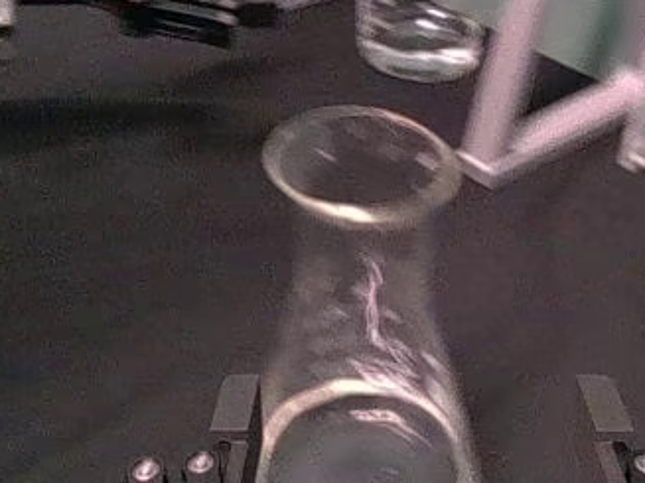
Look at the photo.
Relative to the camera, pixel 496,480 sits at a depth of 285mm.
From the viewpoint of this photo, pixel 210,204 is 414mm away.
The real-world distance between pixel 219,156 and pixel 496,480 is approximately 243mm.
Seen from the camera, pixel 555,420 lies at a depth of 303mm.
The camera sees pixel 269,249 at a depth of 385mm.
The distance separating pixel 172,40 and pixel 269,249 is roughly 252mm.
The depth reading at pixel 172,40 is 568mm.
